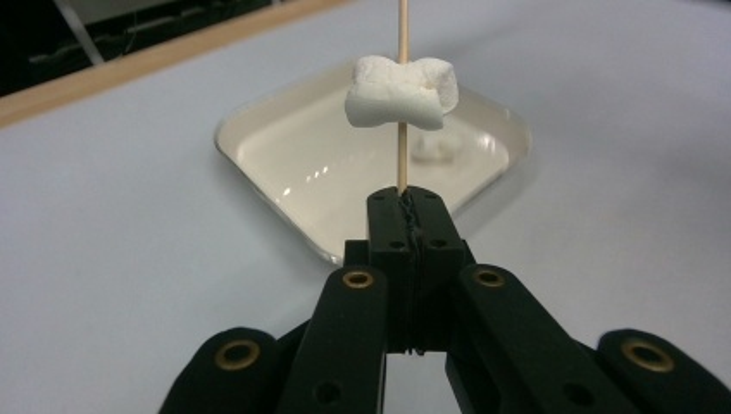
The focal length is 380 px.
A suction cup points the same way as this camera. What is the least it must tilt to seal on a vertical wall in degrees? 49
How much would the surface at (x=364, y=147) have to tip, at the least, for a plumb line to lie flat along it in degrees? 90
